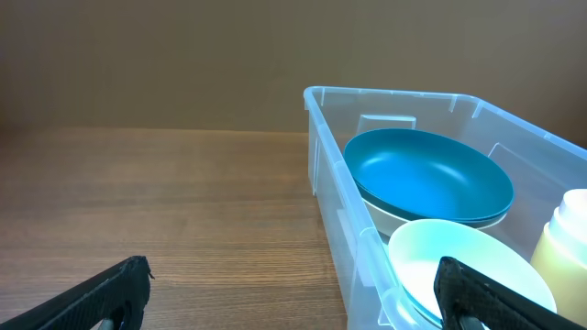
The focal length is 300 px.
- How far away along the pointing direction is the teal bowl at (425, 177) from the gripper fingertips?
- Looks like 308 mm.
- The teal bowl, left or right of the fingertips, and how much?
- Estimate: 190 mm right.
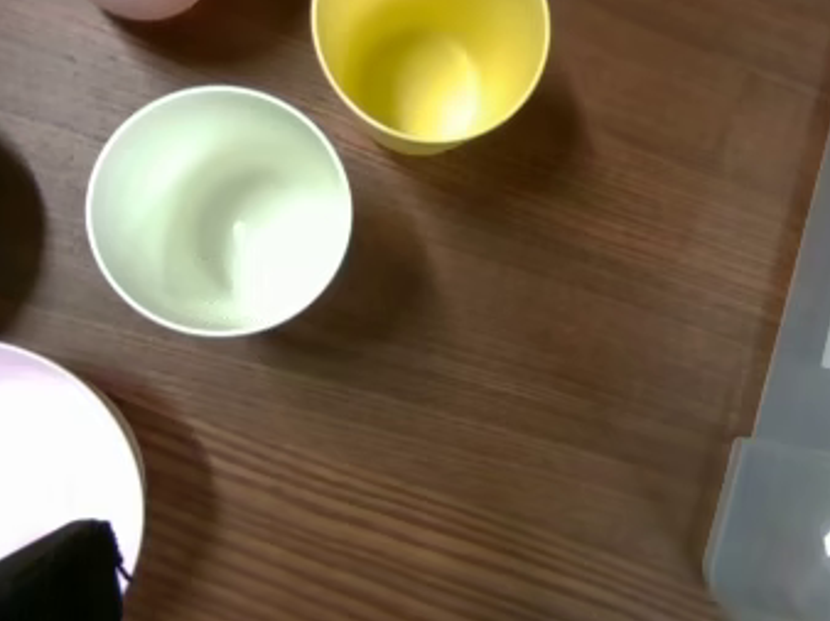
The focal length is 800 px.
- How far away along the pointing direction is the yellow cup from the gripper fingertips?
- Looks like 259 mm.
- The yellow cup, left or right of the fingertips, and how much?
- Estimate: 29 mm left.
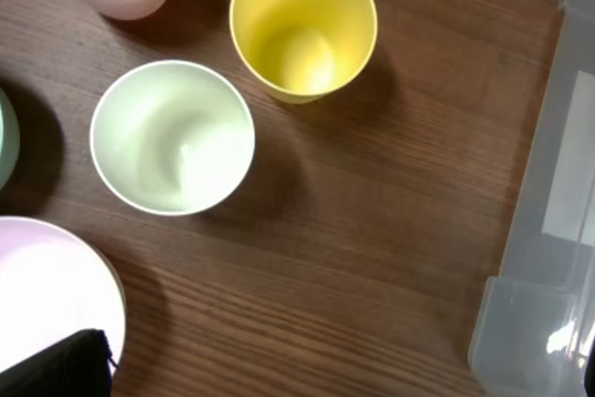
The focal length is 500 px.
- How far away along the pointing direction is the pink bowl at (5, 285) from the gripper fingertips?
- Looks like 172 mm.
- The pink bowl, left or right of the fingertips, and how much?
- Estimate: 213 mm left.
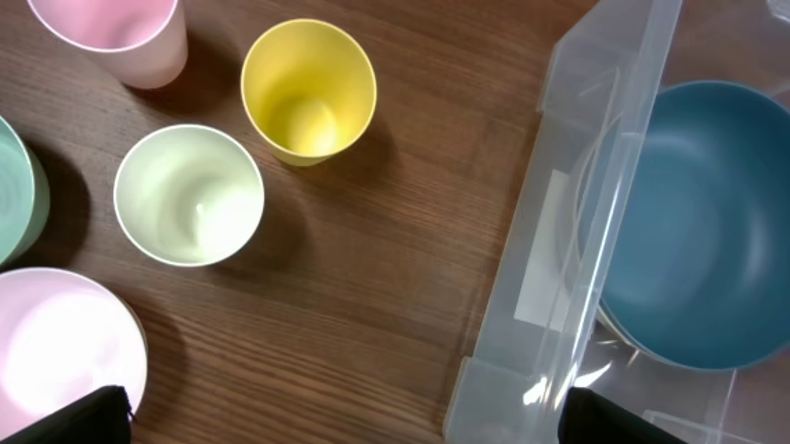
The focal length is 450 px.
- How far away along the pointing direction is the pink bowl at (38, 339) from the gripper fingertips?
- Looks like 174 mm.
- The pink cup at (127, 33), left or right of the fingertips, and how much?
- Estimate: 156 mm left.
